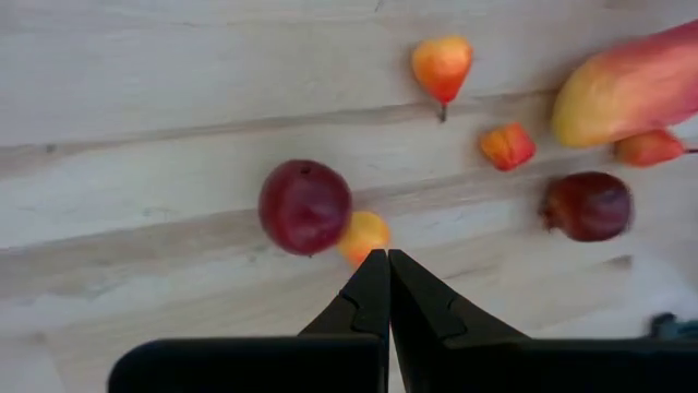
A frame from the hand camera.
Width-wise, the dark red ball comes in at 4.4 cm.
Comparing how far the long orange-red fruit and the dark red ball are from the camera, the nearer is the dark red ball.
